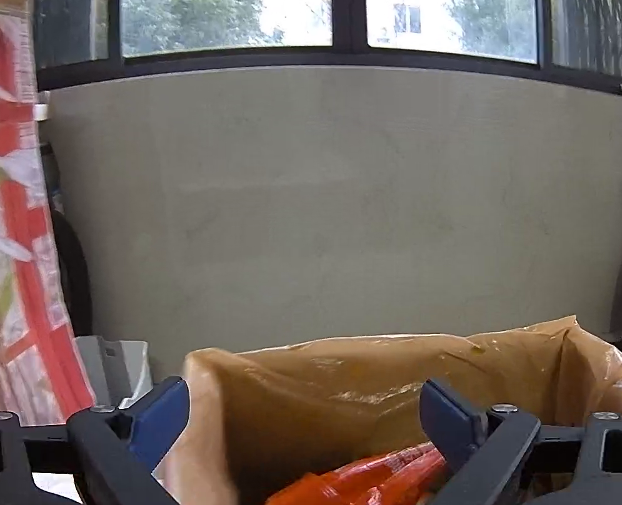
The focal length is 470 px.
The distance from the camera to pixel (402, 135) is 134 centimeters.
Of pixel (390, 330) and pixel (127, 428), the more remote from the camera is pixel (390, 330).
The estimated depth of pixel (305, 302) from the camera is 145 centimeters.
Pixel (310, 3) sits 132 centimeters from the camera.
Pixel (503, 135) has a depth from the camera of 138 centimeters.
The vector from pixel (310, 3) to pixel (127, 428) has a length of 147 centimeters.
